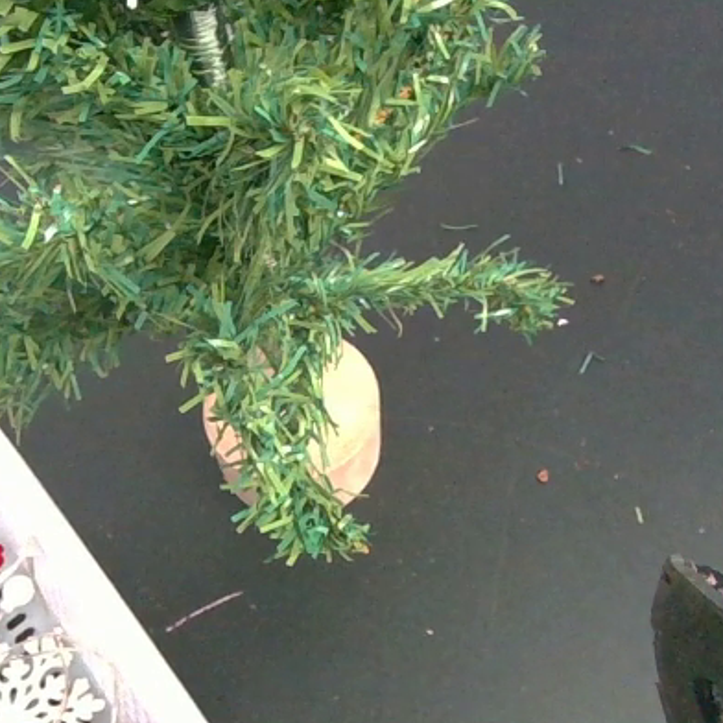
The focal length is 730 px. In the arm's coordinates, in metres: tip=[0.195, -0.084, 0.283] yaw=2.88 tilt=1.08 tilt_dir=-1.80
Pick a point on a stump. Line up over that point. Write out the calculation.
Stump: at (347, 425)
Going straight down, the gripper lands: below the picture
Gap right in the picture: about -0.003 m
Gap up in the picture: about 0.161 m
Picture right, in the arm's axes = (cos(yaw), sin(yaw)) = (cos(2.88), sin(2.88)) = (-0.966, 0.259)
Picture up, in the arm's axes = (-sin(yaw), cos(yaw)) = (-0.259, -0.966)
Move = gap right * picture right + gap up * picture up = -0.003 * (-0.966, 0.259) + 0.161 * (-0.259, -0.966) = (-0.039, -0.156) m
New position = tip + move = (0.195, -0.084) + (-0.039, -0.156) = (0.156, -0.240) m
Distance to move = sqrt((-0.039)^2 + (-0.156)^2) = 0.161 m
Lined up before moving (within 0.02 m)? 0.161 >= 0.02, so no
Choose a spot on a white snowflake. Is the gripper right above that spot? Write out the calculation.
White snowflake: at (26, 709)
Going straight down, the gripper lands: below the picture
Gap right in the picture: about -0.160 m
Gap up in the picture: about 0.036 m
Picture right, in the arm's axes = (cos(yaw), sin(yaw)) = (cos(2.88), sin(2.88)) = (-0.966, 0.259)
Picture up, in the arm's axes = (-sin(yaw), cos(yaw)) = (-0.259, -0.966)
Move = gap right * picture right + gap up * picture up = -0.160 * (-0.966, 0.259) + 0.036 * (-0.259, -0.966) = (0.145, -0.076) m
New position = tip + move = (0.195, -0.084) + (0.145, -0.076) = (0.340, -0.160) m
Distance to move = sqrt(0.145^2 + (-0.076)^2) = 0.164 m
Lined up (within 0.02 m)? 0.164 >= 0.02, so no
